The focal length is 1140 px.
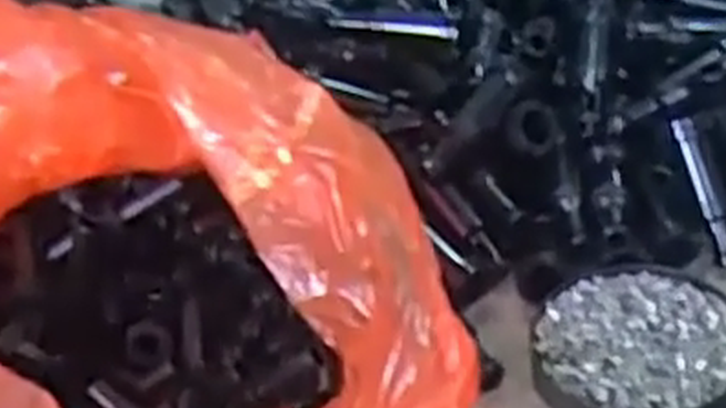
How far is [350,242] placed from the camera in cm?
44.4

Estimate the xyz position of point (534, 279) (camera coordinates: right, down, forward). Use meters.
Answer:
(0.073, 0.032, 0.477)

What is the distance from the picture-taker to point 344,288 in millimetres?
450

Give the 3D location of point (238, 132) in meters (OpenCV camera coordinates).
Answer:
(-0.047, -0.027, 0.446)

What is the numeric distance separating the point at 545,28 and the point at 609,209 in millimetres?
117

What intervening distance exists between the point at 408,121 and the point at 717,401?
20.3cm

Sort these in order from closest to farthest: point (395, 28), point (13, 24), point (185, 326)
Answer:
1. point (13, 24)
2. point (185, 326)
3. point (395, 28)

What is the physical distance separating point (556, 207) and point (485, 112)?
52mm

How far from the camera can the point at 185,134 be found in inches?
17.88

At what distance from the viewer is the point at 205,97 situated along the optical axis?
17.55 inches

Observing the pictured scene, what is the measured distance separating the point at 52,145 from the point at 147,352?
0.297 feet

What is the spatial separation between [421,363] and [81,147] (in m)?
0.16

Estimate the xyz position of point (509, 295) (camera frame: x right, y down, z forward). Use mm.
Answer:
(63, 40, 489)

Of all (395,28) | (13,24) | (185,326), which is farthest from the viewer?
(395,28)

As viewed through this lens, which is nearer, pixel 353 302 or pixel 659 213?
pixel 353 302

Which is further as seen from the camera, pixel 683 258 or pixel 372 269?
pixel 683 258

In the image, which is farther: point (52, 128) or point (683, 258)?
point (683, 258)

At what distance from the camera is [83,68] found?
0.42 metres

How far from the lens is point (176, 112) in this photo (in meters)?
0.45

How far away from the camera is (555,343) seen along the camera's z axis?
0.45 m

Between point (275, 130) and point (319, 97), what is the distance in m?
0.02

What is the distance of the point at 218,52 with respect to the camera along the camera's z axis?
453 millimetres

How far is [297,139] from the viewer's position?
17.49 inches
